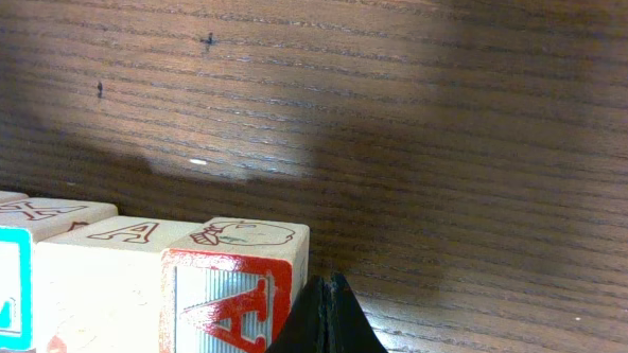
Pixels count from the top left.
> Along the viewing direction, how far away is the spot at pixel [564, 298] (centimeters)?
About 9.4 centimeters from the camera.
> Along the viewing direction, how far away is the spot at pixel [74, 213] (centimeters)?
About 9.2 centimeters from the camera.
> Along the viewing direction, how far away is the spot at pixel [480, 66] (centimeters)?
About 9.1 centimeters from the camera.
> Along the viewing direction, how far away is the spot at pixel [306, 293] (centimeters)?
About 7.9 centimeters from the camera.
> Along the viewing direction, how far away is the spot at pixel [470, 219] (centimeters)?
About 9.5 centimeters from the camera.
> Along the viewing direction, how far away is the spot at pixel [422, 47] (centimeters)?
About 9.2 centimeters from the camera.
